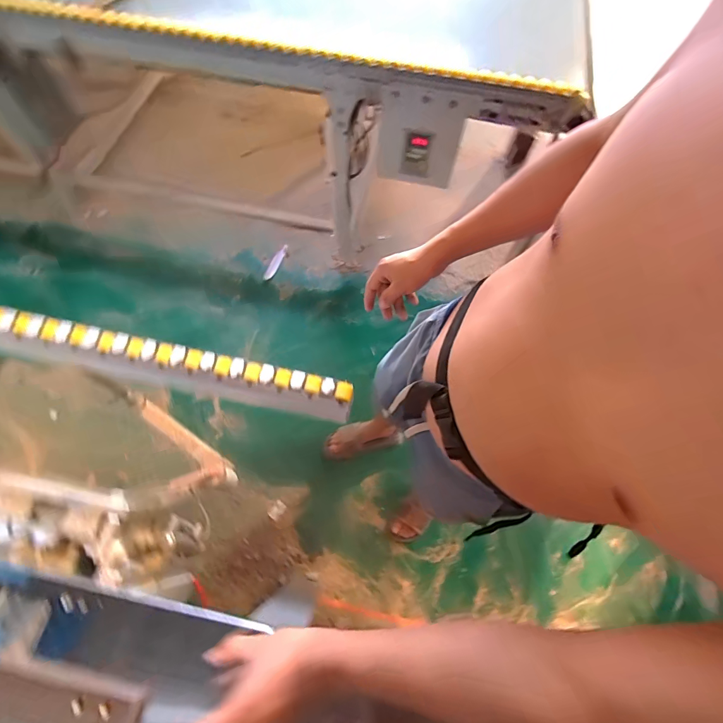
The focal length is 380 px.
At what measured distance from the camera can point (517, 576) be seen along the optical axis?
130.6 cm

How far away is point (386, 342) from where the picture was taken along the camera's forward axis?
64.26 inches

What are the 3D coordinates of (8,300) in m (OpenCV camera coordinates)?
(-1.406, -0.243, 1.519)

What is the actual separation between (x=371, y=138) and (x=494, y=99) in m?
0.420

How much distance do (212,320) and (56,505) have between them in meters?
1.170

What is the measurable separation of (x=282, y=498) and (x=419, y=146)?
1.272 m

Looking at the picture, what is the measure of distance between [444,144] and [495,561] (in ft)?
4.509

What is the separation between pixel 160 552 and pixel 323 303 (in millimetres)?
1188

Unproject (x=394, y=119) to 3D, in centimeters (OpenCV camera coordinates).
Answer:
(9.4, -70.3, 110.6)

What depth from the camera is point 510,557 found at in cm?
133.3

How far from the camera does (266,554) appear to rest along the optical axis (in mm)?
1309

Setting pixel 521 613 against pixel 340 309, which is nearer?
pixel 521 613

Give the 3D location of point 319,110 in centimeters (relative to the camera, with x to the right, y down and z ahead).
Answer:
(-25.7, -153.9, 233.6)

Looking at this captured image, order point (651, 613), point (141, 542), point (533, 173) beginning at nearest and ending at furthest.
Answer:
point (533, 173), point (141, 542), point (651, 613)

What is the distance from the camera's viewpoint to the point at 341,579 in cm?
127.7

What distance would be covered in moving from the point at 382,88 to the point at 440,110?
175mm

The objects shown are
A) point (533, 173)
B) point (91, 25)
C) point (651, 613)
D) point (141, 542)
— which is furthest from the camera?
point (651, 613)

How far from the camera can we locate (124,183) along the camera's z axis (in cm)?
169.0

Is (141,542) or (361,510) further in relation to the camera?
(361,510)

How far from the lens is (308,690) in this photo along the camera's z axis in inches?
15.24

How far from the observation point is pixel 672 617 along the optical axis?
3.817ft

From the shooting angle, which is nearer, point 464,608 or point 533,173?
point 533,173

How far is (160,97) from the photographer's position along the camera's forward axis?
1927 mm
